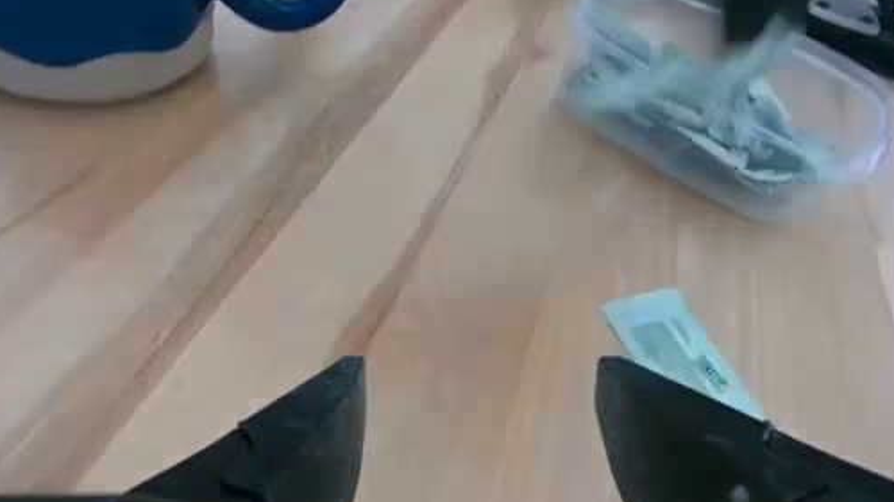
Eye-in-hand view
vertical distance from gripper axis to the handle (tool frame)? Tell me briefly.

Around 7.6 centimetres up, I think.

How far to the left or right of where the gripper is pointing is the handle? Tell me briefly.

7.3 centimetres to the left, approximately.

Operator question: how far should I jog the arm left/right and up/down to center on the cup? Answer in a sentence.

It needs 13.0 centimetres to the left and 6.8 centimetres up.

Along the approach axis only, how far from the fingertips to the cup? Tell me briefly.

11.7 centimetres forward.

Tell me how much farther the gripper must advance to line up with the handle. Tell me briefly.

17.1 centimetres in the pointing direction.

